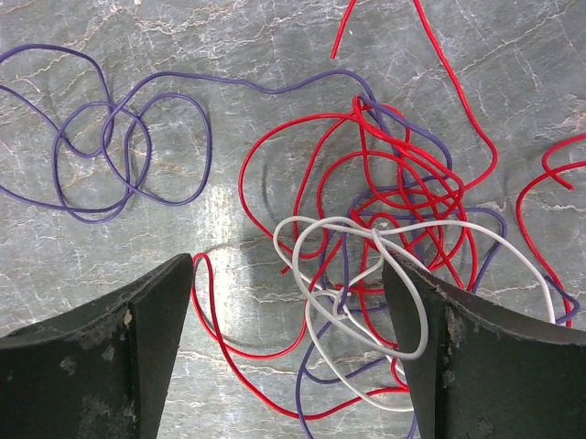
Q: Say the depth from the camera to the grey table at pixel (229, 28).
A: I'd estimate 17.7 cm.
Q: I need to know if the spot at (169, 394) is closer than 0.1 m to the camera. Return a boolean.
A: False
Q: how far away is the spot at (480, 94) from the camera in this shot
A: 16.2 cm.
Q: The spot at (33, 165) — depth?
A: About 20.1 cm from the camera.
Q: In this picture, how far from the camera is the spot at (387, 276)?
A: 14.5 cm.
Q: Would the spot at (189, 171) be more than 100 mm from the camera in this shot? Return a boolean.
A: True
